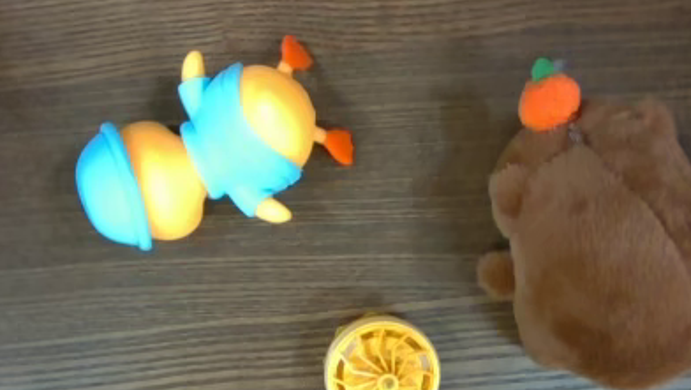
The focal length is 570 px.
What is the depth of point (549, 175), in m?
0.21
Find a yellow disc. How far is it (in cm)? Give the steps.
Pixel: (379, 364)
Edge pixels: (325, 374), (439, 374)
Size in the image = 439 - 325 = 114 px
Real size ≈ 5.1 cm
Depth = focal length × real size / size in the image = 570 × 5.1 / 114 = 25.5 cm
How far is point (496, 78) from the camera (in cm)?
26.5
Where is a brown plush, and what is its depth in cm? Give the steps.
Pixel: (630, 279)
Edge pixels: (531, 131), (688, 372)
Size in the image = √((688 - 531)² + (372 - 131)²) = 288 px
Real size ≈ 10.5 cm
Depth = focal length × real size / size in the image = 570 × 10.5 / 288 = 20.8 cm
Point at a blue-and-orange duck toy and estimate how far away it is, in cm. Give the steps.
Pixel: (152, 170)
Edge pixels: (76, 170), (314, 121)
Size in the image = √((314 - 76)² + (170 - 121)²) = 243 px
Real size ≈ 9.8 cm
Depth = focal length × real size / size in the image = 570 × 9.8 / 243 = 23.0 cm
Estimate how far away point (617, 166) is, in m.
0.20
